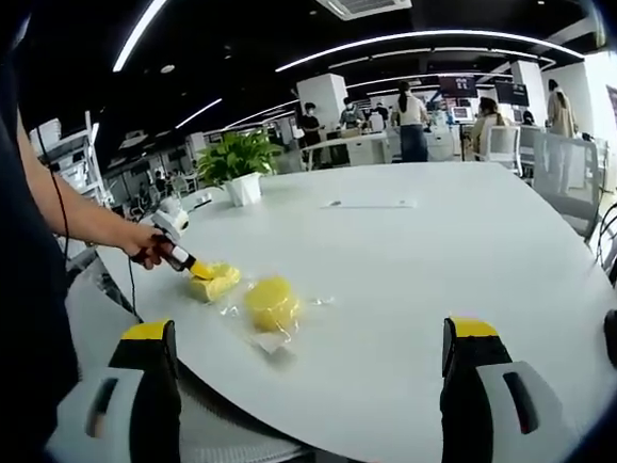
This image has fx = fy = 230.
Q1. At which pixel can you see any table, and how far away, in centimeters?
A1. 413,260, 36.0cm

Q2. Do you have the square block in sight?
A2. Yes

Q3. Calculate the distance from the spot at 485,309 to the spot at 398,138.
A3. 312.6cm

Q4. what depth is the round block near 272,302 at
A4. 28.8cm

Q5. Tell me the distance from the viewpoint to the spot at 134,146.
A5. 422.8cm

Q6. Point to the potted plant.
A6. 236,168

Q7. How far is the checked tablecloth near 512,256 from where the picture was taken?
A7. This photo doesn't show any checked tablecloth.

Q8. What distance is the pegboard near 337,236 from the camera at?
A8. No pegboard in view, so I can't say.

